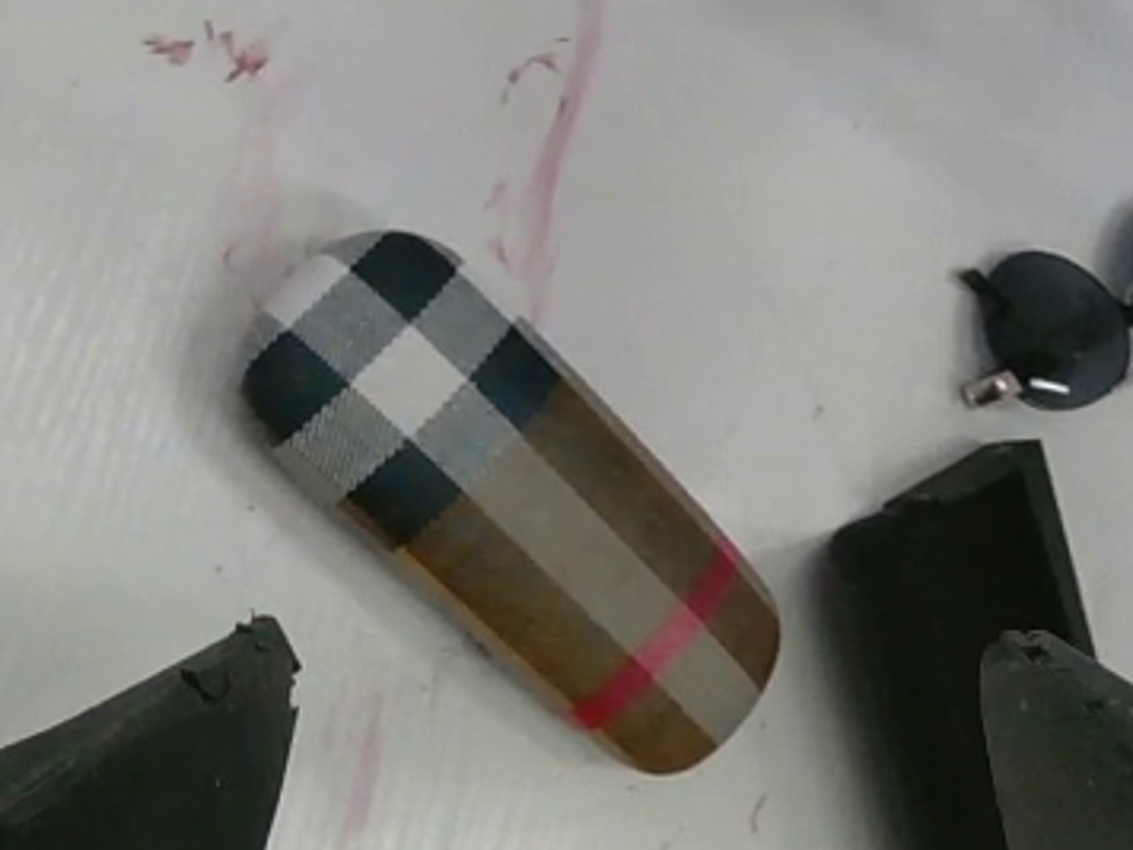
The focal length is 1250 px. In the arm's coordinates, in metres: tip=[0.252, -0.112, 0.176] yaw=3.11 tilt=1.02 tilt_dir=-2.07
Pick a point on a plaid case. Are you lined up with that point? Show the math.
Plaid case: pixel (513, 507)
Going straight down, the gripper lands at: (239, 582)
Offset right in the picture ≈ 0.050 m
Offset up in the picture ≈ 0.017 m
Picture right, in the arm's axes = (cos(yaw), sin(yaw)) = (cos(3.11), sin(3.11)) = (-1.000, 0.032)
Picture up, in the arm's axes = (-sin(yaw), cos(yaw)) = (-0.032, -1.000)
Move = offset right × picture right + offset up × picture up = 0.050 × (-1.000, 0.032) + 0.017 × (-0.032, -1.000) = (-0.051, -0.015) m
New position = tip + move = (0.252, -0.112) + (-0.051, -0.015) = (0.201, -0.127) m
Length of the move = √((-0.051)² + (-0.015)²) = 0.053 m
Lined up (within 0.02 m)? 0.053 ≥ 0.02, so no
